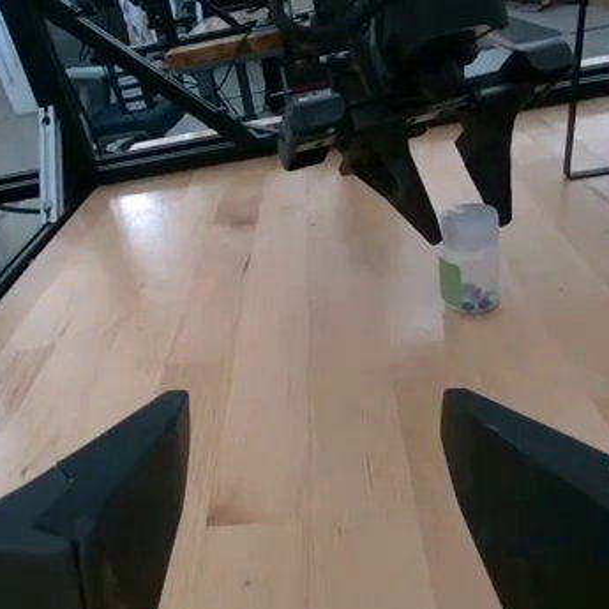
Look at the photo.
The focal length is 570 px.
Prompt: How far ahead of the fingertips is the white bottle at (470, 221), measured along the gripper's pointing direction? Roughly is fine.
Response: The axial distance from the jaws to the white bottle at (470, 221) is 0.23 metres.

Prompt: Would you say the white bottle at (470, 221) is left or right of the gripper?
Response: From the hand's current position, the white bottle at (470, 221) is to the right.

